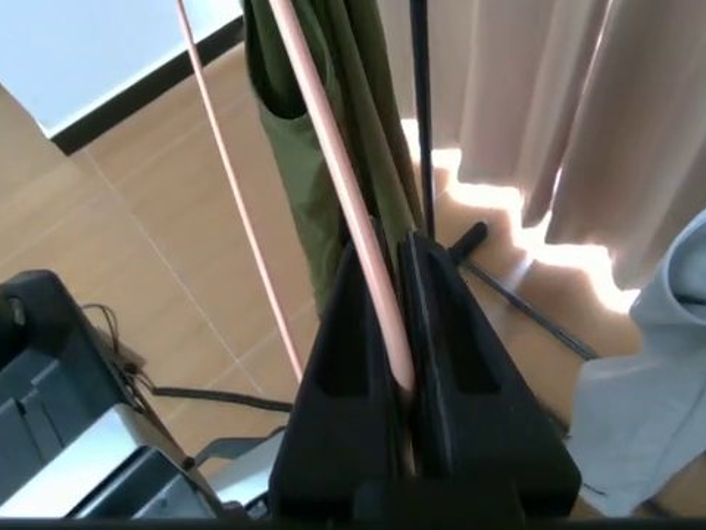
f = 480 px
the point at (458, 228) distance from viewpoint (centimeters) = 119
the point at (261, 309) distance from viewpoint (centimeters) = 121
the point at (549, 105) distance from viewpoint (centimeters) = 84
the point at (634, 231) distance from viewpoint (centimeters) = 93
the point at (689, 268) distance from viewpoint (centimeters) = 29
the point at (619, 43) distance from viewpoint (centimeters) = 67
